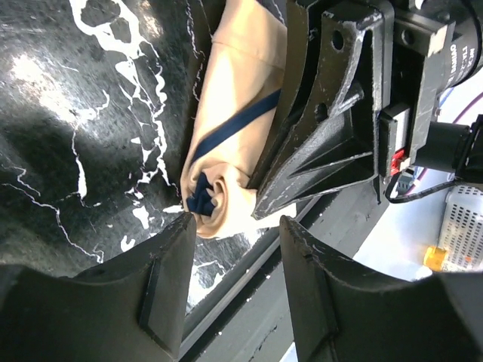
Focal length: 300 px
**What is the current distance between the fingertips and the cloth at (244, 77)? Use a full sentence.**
The cloth at (244, 77) is located 8.2 centimeters from the end effector's fingertips.

